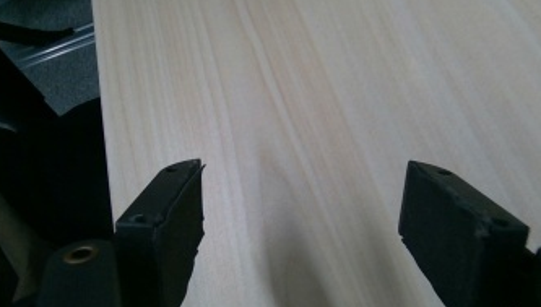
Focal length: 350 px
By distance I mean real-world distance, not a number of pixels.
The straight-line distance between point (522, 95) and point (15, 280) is 305 millimeters.
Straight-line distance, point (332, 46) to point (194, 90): 67 millimeters.
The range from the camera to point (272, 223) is 136 millimeters.
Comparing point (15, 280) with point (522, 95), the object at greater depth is point (15, 280).
